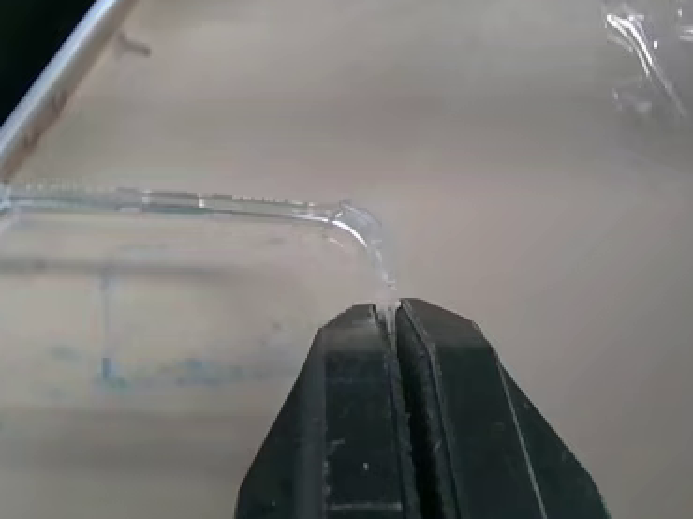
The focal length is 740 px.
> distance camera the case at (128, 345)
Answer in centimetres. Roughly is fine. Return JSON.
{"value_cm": 12}
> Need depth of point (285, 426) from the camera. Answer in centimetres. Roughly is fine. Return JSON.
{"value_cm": 7}
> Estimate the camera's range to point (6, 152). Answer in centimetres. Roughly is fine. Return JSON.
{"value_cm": 13}
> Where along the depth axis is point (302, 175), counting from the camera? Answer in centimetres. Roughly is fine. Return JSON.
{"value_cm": 14}
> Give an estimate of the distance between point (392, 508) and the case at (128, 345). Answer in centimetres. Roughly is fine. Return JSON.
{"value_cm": 7}
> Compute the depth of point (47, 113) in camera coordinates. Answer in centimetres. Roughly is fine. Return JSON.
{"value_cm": 13}
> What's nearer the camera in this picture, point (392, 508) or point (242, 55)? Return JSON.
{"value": "point (392, 508)"}
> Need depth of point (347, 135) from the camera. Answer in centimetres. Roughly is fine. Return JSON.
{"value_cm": 14}
